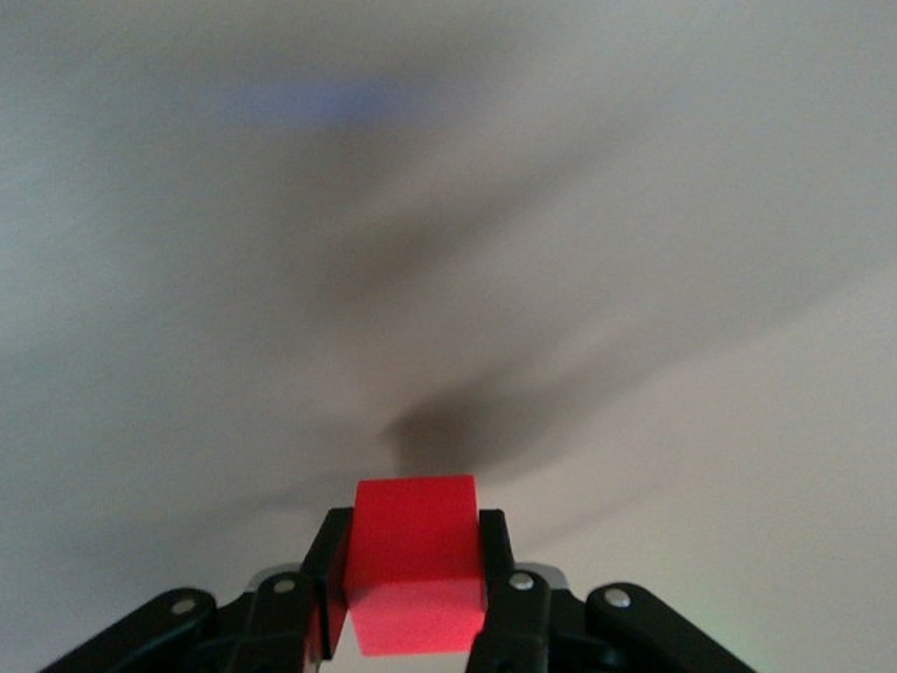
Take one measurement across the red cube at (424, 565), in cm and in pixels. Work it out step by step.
Physical size ≈ 3.3 cm
Endpoints: (345, 570), (482, 562)
Size in the image = √((482 − 345)² + (570 − 562)²) = 137 px
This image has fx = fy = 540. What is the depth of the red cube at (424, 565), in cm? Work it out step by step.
Distance = focal length × physical size / size in the image = 540 × 3.3 / 137 = 13.0 cm
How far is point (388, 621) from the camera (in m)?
0.137
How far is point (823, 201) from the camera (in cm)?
14.3
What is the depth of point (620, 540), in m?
0.232
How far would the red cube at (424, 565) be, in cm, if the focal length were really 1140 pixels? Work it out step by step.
Distance = focal length × physical size / size in the image = 1140 × 3.3 / 137 = 27.5 cm
